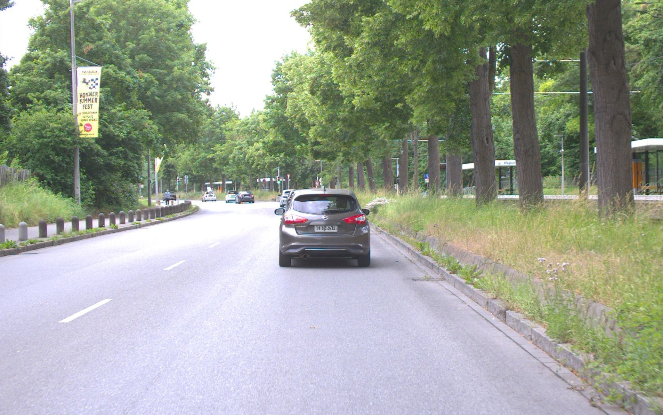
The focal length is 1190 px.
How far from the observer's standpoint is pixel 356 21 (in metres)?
18.8

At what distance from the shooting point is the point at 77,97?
63.4 meters

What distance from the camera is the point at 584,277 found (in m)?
12.0

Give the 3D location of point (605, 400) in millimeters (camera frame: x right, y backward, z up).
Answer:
(1976, -8613, -1384)

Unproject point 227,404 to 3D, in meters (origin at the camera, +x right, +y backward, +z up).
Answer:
(-0.73, -8.39, -1.38)

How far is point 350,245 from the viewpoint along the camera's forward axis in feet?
71.8

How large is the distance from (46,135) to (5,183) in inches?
323

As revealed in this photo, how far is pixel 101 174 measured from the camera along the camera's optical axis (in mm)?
63399

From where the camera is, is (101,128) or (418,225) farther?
(101,128)

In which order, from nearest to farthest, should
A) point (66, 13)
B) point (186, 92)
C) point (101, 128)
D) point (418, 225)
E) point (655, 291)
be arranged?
point (655, 291) → point (418, 225) → point (101, 128) → point (66, 13) → point (186, 92)

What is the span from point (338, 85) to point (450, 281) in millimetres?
28529

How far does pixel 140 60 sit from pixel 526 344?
191 feet

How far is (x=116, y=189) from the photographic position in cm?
7019

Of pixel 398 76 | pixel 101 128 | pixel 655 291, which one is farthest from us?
pixel 101 128

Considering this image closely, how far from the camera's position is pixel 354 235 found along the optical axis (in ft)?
71.9

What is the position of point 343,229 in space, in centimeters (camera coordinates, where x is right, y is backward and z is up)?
(22, -2192, -41)

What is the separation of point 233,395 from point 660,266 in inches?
216

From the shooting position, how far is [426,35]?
2621 centimetres

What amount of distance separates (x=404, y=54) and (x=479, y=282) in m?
14.3

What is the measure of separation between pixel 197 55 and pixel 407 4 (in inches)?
2305

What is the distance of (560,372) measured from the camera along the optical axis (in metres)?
9.97

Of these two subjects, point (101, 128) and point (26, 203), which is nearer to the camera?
point (26, 203)
